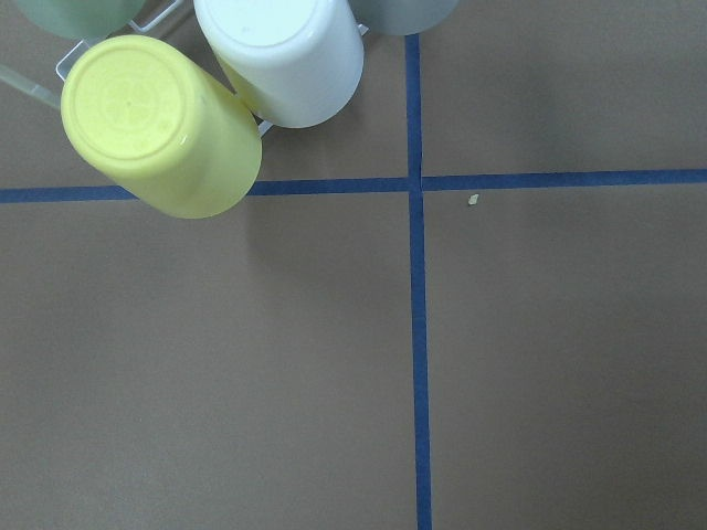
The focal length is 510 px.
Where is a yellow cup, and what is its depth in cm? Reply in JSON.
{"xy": [148, 118], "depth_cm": 19.9}
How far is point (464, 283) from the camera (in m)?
0.350
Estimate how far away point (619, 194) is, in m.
0.347
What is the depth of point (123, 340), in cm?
35.7
